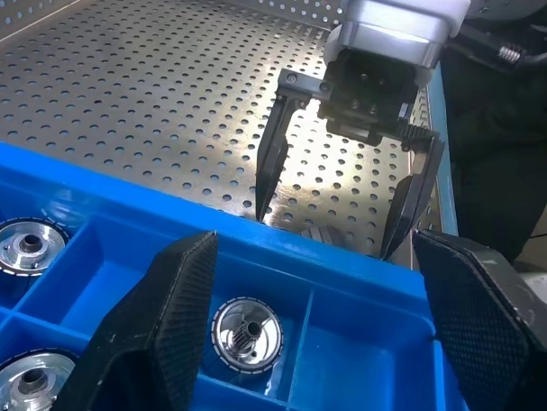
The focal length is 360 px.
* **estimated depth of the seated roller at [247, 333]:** 155 millimetres.
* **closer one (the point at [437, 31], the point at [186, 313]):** The point at [186, 313].
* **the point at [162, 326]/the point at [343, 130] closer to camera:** The point at [162, 326].
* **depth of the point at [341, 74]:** 184 millimetres.
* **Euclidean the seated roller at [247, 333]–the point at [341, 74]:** 137 millimetres.
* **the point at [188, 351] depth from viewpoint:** 75 millimetres.
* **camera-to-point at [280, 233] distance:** 163 millimetres.
